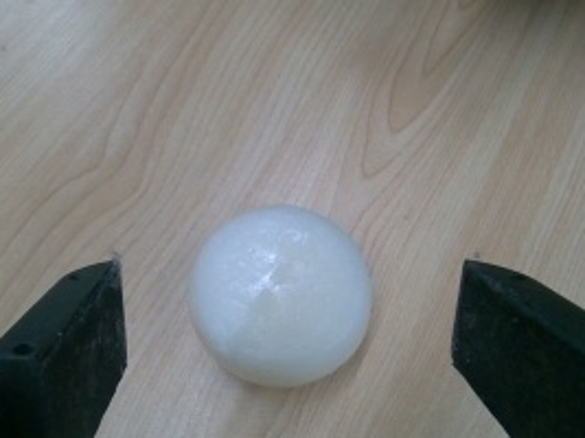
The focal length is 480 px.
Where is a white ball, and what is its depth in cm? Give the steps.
Position in the image: (281, 279)
Edges: (191, 296), (371, 296)
Span in pixels = 371 - 191 = 180 px
True span ≈ 6.2 cm
Depth = focal length · true span / span in pixels = 480 · 6.2 / 180 = 16.5 cm
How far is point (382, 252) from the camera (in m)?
0.202
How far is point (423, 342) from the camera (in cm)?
18.7
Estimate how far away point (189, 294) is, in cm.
17.1
